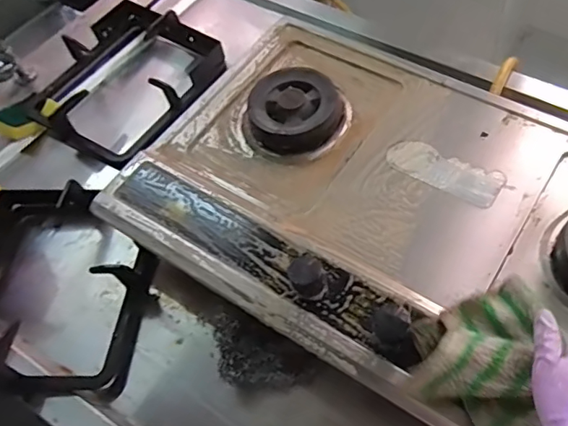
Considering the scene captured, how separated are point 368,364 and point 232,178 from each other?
1.025 feet

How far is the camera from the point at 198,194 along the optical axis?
0.68 m

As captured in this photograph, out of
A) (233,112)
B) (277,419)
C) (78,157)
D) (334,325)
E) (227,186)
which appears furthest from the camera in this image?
(78,157)

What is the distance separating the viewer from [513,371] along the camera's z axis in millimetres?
411

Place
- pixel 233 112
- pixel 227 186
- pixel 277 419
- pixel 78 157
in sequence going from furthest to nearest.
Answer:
pixel 78 157
pixel 233 112
pixel 227 186
pixel 277 419

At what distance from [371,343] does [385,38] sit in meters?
1.52

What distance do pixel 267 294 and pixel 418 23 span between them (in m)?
1.50

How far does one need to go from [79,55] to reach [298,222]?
1.898 feet

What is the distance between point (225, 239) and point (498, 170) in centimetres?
35.4

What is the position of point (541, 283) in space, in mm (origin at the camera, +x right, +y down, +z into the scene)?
(294, 81, 525)

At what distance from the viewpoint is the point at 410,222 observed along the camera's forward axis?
59.7 cm

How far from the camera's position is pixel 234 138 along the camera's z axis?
2.404 ft

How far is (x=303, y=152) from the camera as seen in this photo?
2.259ft

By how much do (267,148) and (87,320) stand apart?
0.35 m

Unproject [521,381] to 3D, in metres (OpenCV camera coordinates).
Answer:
(0.210, 0.150, 0.406)

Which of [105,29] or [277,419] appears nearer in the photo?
[277,419]

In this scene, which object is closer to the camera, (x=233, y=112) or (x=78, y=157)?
(x=233, y=112)

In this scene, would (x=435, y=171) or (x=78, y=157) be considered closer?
(x=435, y=171)

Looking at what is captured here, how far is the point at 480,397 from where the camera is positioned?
436 millimetres

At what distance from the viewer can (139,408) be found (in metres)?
0.68

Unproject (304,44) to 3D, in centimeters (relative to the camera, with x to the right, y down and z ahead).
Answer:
(3.9, -25.8, 79.3)

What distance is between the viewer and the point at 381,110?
69.9 cm

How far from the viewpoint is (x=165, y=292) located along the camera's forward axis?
73.3 cm
